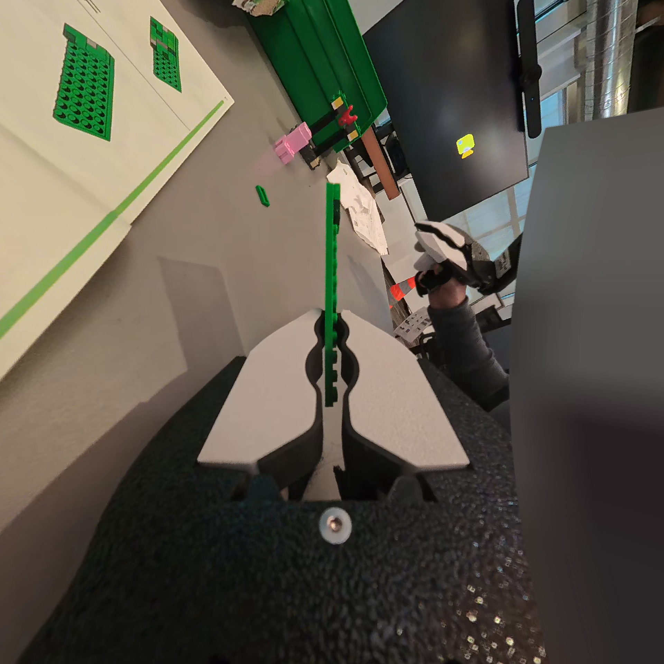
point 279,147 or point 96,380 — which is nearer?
point 96,380

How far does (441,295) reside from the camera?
1.483 ft

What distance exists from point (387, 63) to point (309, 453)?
289.3cm

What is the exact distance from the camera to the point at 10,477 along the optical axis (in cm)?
6.4

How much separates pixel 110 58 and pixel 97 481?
0.190 metres

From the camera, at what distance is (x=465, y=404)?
7.9 cm

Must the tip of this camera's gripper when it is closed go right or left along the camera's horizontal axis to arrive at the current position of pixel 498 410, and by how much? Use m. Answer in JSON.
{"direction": "right", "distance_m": 0.252}

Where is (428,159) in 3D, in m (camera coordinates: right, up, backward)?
(0.876, 1.564, -2.533)

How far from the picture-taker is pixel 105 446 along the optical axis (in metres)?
0.081

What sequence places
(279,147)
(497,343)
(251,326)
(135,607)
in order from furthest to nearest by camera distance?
(497,343), (279,147), (251,326), (135,607)

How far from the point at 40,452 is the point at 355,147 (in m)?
0.847

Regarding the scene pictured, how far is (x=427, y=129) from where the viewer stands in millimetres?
2375

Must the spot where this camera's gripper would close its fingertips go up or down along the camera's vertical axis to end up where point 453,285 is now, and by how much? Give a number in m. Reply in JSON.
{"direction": "up", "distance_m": 0.063}

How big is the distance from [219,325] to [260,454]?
0.089 m

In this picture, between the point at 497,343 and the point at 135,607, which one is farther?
the point at 497,343

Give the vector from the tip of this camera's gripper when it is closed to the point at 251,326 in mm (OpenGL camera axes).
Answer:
(-46, -6, -14)

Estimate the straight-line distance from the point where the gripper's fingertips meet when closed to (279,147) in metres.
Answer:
0.249

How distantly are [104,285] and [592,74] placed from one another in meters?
4.332

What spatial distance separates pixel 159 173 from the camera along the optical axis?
0.137 m

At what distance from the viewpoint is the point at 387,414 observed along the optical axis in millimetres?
75

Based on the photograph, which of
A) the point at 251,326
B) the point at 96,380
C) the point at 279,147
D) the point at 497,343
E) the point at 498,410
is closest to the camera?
the point at 96,380

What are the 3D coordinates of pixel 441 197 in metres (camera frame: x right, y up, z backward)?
(1.083, 1.333, -2.764)

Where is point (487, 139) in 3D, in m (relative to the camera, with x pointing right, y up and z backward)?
(1.347, 1.671, -2.419)

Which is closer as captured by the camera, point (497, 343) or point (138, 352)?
point (138, 352)

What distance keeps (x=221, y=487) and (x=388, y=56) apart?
9.539 ft

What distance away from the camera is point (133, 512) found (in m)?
0.054

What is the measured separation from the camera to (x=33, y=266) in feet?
0.228
